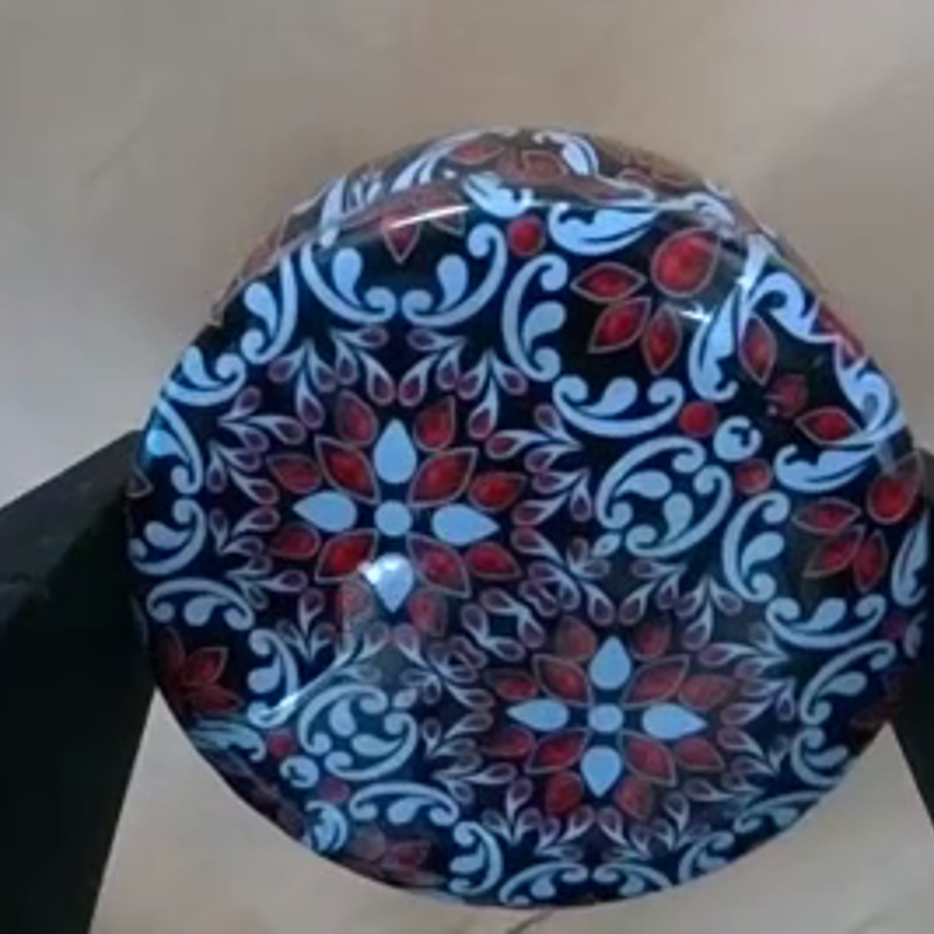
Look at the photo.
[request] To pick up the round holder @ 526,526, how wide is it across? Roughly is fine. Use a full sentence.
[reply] The breadth of the round holder @ 526,526 is about 6 cm.
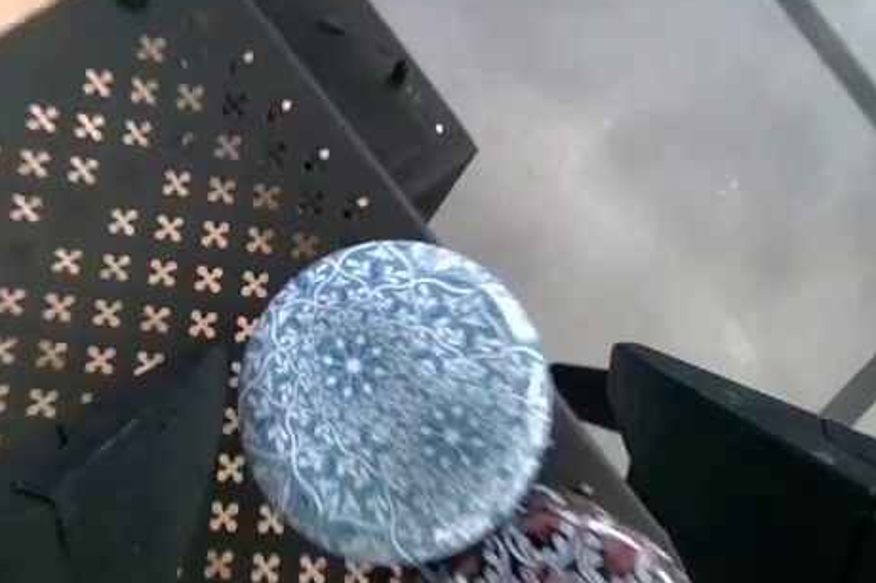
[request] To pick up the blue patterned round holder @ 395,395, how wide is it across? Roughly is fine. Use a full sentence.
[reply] The breadth of the blue patterned round holder @ 395,395 is about 6 cm.
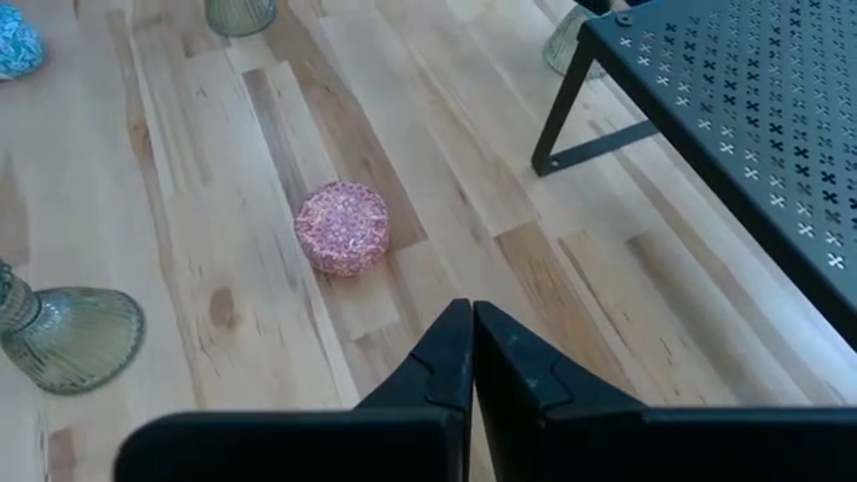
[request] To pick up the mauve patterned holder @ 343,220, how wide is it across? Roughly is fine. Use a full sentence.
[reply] The breadth of the mauve patterned holder @ 343,220 is about 6 cm.
